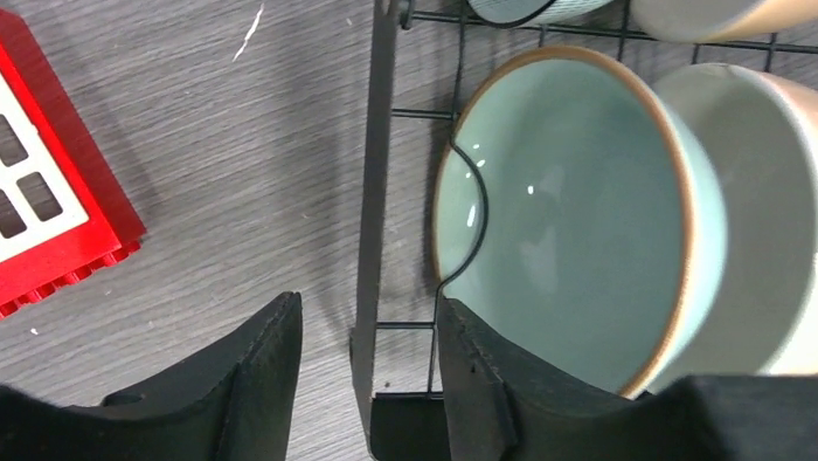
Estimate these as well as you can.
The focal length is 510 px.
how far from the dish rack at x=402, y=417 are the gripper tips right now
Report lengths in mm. 98 mm
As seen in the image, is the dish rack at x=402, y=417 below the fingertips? Yes
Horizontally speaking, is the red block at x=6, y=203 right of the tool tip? No
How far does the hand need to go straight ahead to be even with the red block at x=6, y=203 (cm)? 4.3 cm
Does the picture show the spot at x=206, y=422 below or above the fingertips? Below
